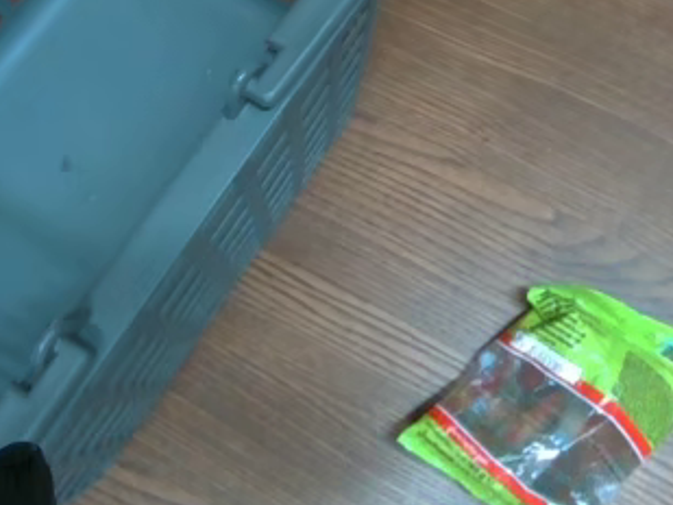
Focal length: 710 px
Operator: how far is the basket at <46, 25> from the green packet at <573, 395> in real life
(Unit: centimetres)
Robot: 44.9 cm or so.
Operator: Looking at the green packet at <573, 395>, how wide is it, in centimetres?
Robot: 12.1 cm
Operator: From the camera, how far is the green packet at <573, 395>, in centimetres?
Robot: Maybe 44.3 cm.
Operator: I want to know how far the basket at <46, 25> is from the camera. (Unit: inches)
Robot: Approximately 20.0 in.
